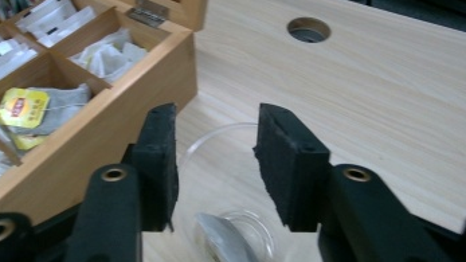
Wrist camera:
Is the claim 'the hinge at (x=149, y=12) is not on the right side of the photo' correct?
Yes
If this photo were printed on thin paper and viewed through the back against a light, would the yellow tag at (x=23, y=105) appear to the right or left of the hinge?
Right
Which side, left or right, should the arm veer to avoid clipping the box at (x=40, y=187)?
Right
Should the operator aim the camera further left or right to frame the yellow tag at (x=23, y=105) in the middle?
Left
